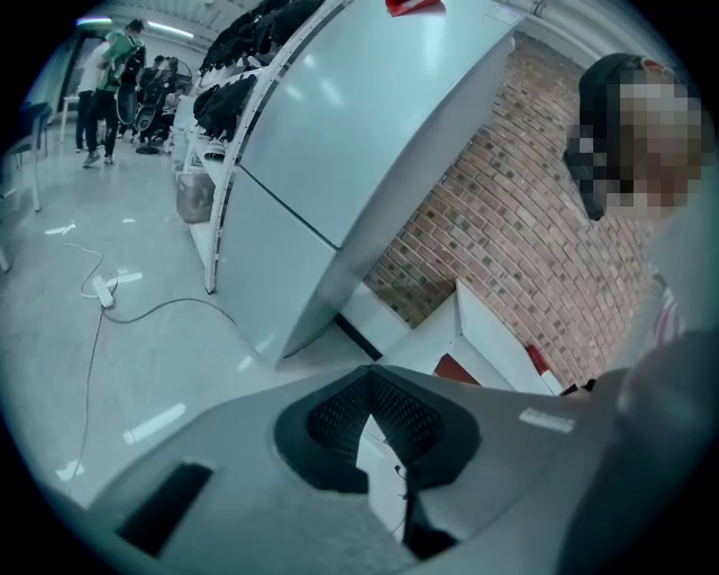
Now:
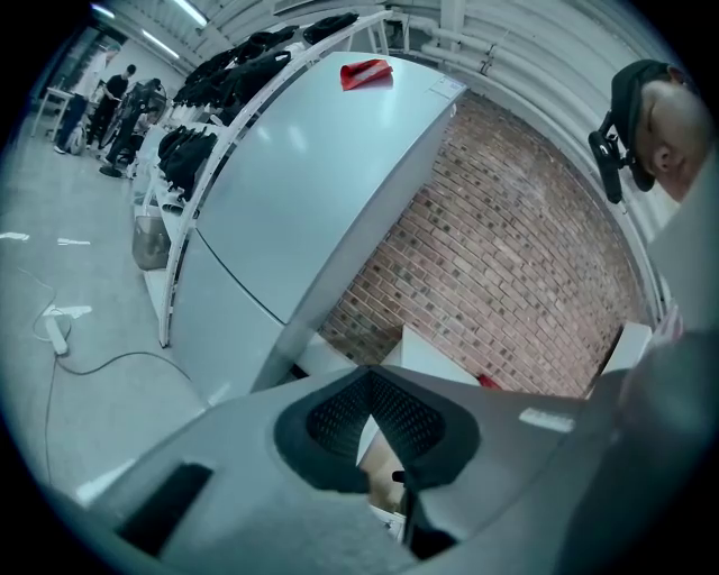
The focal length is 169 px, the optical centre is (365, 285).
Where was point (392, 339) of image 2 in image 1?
[442, 293]
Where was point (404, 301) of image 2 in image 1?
[460, 252]
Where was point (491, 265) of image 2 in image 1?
[556, 222]
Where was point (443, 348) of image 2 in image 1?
[495, 309]
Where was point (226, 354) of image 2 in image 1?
[272, 289]
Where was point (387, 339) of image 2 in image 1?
[436, 293]
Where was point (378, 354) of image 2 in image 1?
[424, 308]
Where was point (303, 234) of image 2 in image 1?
[362, 146]
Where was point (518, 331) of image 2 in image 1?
[576, 303]
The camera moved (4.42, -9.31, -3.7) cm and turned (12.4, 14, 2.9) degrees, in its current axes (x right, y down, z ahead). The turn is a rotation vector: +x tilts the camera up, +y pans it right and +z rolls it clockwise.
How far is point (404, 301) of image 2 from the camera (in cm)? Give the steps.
Same point in image 1: (460, 252)
Lens distortion: too large to triangulate
Estimated depth ≈ 92.9 cm
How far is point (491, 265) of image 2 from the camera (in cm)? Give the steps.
Same point in image 1: (556, 222)
Lens distortion: too large to triangulate
Estimated depth ≈ 82.1 cm
